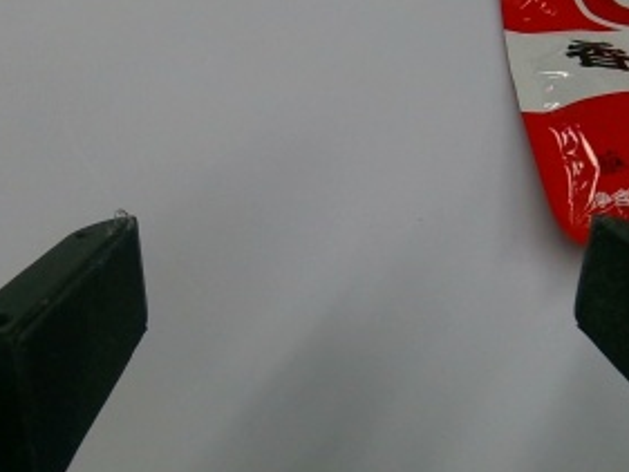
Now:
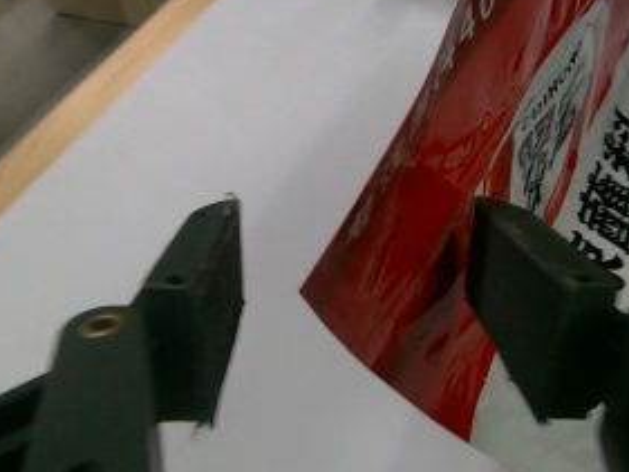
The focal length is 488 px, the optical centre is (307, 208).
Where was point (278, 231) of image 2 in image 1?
[273, 24]
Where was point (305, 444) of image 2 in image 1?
[243, 208]
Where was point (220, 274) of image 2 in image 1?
on the gripper
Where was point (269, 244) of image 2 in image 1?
[259, 34]
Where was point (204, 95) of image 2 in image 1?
out of view
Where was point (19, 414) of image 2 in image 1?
on the gripper
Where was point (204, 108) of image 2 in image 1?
out of view
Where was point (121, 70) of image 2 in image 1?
out of view
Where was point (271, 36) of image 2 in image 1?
out of view
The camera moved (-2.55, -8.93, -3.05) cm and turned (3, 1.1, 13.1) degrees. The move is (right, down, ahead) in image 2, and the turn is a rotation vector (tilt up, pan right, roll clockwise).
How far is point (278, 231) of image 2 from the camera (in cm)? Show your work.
Match in image 1: (273, 24)
Lens distortion: small
Corrected for the turn = (273, 24) rotated by (-3, -1.1, -13.1) degrees = (227, 65)
Shift in y = 65 − 231 = -166 px
Pixels from centre = 65 − 208 = -143 px
Depth = (focal length × move down − pixels from centre × move ahead) / shift = (488 × (-8.93) − (-143) × (-3.05)) / (-166) = (-4357.84 − 436.15) / (-166) = -4793.99 / (-166) = 28.9 cm
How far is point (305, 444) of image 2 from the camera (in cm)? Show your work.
Match in image 1: (243, 208)
Lens distortion: small
Corrected for the turn = (243, 208) rotated by (-3, -1.1, -13.1) degrees = (238, 249)
Shift in y = 249 − 444 = -195 px
Pixels from centre = 249 − 208 = 41 px
Depth = (focal length × move down − pixels from centre × move ahead) / shift = (488 × (-8.93) − 41 × (-3.05)) / (-195) = (-4357.84 − (-125.05)) / (-195) = -4232.79 / (-195) = 21.7 cm
